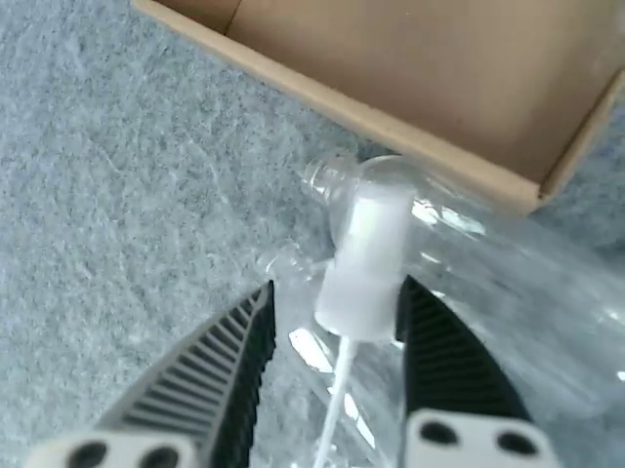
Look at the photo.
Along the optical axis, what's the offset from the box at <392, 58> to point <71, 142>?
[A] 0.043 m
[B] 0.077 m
[B]

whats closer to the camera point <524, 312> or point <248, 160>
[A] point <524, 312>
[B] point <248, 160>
[A]

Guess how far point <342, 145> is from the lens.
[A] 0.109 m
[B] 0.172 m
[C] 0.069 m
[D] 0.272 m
[B]

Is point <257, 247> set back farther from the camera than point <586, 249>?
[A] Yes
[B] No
[A]

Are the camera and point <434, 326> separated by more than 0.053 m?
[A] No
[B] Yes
[B]

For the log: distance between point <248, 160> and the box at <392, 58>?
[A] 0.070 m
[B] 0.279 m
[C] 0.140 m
[A]

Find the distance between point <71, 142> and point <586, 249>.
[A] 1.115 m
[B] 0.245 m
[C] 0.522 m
[B]

